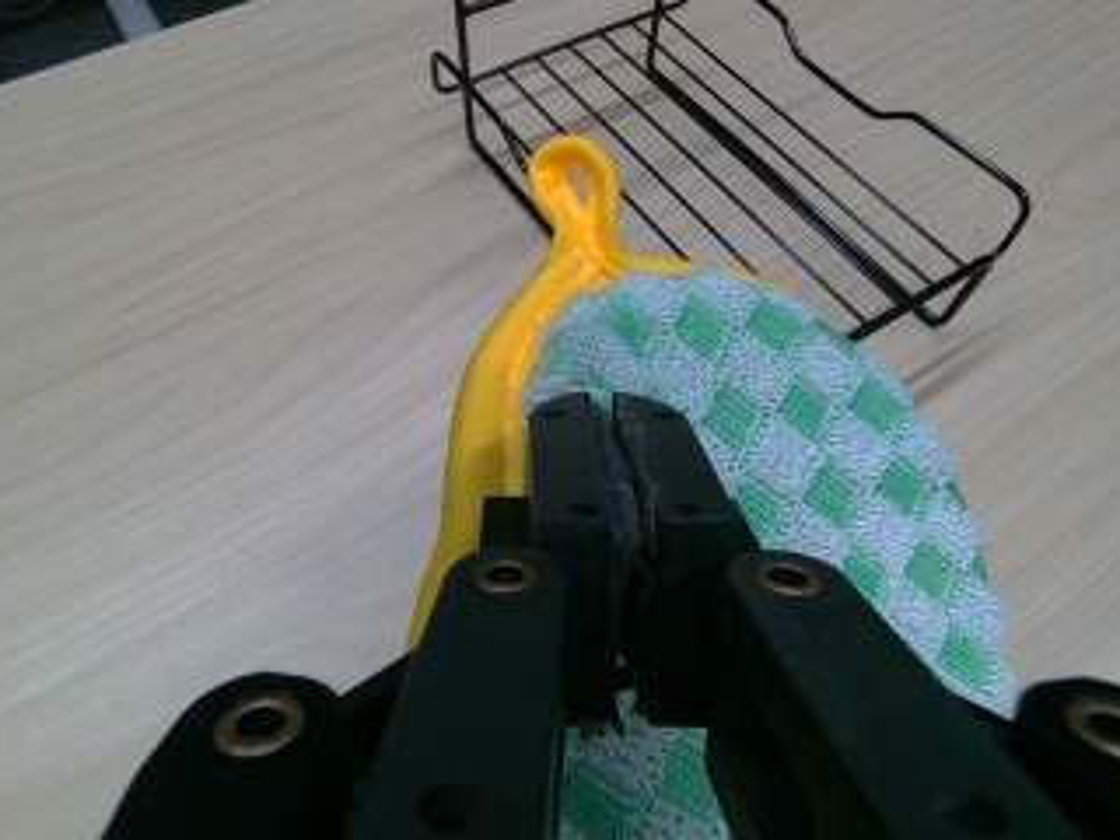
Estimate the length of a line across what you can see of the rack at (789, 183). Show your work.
True size ≈ 28.5 cm
Edge pixels: (461, 40), (1009, 243)
Size in pixels = √((1009 − 461)² + (243 − 40)²) = 584 px
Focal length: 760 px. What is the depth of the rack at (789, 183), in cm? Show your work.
Depth = focal length × true size / size in pixels = 760 × 28.5 / 584 = 37.1 cm
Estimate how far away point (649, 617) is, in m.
0.082
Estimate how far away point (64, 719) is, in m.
0.229
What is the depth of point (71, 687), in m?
0.234
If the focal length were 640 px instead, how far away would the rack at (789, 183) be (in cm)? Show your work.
Depth = focal length × true size / size in pixels = 640 × 28.5 / 584 = 31.2 cm
